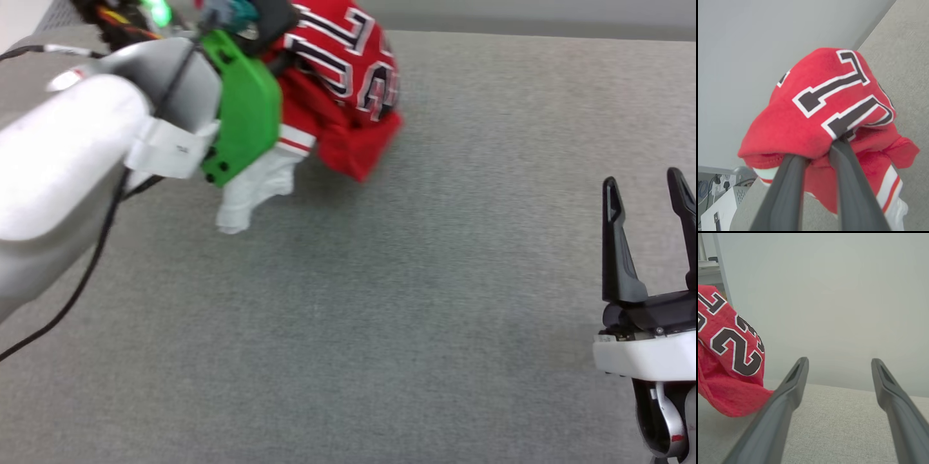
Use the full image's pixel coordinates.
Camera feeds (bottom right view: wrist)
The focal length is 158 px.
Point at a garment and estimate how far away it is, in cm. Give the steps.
Position in the image: (722, 354)
Opposite edges: (700, 284), (700, 394)
Span in the image = 394 - 284 = 110 px
Physical span ≈ 15.6 cm
Depth = focal length · physical span / span in the image = 158 · 15.6 / 110 = 22.4 cm
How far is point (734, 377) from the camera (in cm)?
24.4
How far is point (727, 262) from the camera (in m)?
0.65
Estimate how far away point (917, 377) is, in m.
0.57
